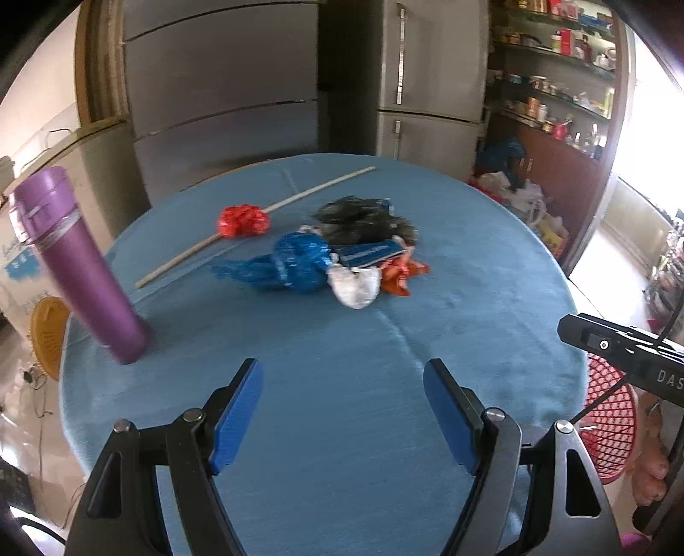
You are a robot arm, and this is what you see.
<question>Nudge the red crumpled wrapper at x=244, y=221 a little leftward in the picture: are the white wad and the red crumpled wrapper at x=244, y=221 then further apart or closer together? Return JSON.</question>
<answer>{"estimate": "further apart"}</answer>
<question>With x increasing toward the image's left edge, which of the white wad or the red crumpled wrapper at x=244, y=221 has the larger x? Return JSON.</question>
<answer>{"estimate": "the red crumpled wrapper"}</answer>
